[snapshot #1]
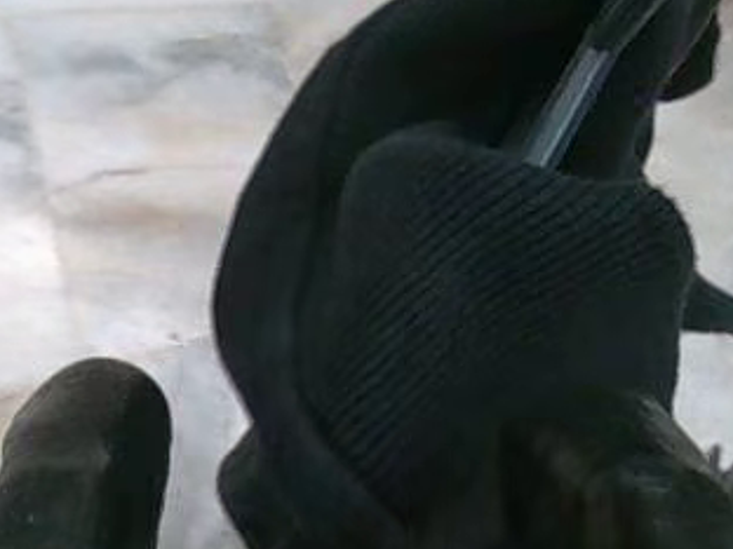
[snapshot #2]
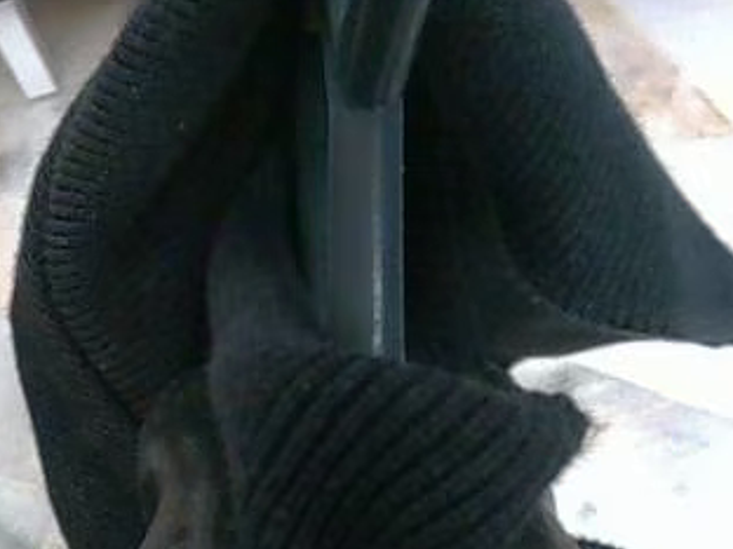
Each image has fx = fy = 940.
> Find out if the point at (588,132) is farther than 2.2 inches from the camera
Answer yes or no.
Yes.
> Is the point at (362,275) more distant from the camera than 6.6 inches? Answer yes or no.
No.
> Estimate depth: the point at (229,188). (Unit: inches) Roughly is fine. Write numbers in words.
Four inches.
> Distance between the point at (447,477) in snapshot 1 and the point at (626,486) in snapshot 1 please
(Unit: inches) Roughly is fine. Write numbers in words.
One inch.
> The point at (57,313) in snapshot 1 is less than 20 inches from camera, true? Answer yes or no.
No.
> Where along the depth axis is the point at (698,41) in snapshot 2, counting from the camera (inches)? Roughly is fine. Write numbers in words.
Forty inches.
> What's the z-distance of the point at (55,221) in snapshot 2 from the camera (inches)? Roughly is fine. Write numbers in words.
Four inches.
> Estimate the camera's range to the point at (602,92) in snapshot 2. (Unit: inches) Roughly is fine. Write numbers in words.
Four inches.
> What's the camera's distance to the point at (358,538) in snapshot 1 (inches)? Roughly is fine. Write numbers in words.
Four inches.
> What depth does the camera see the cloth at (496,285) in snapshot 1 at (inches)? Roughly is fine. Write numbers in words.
Four inches.
